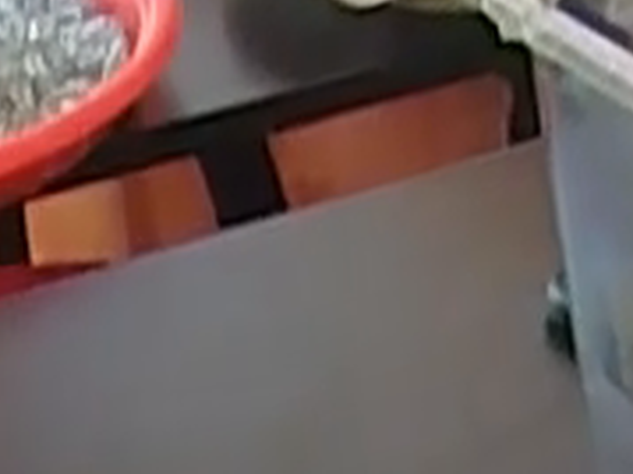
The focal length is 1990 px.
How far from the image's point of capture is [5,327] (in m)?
0.556

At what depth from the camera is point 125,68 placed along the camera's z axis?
631mm

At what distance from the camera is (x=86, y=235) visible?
691mm

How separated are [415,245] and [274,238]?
0.153 feet

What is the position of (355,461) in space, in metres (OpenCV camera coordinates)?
(0.009, 0.053, 0.472)

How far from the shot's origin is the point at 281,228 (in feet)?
1.909

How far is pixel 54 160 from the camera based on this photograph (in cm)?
60.2

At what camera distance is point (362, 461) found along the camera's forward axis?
472 millimetres

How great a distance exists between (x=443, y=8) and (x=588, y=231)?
334 mm

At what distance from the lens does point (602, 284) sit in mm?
376

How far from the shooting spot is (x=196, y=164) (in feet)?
2.199

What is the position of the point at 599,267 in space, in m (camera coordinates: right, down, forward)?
(0.053, 0.006, 0.375)

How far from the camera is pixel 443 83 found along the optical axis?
69.7cm

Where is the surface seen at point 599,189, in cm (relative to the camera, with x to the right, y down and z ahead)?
(5.2, -0.9, 36.5)

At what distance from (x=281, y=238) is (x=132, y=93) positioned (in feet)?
0.271

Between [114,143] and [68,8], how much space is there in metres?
0.092
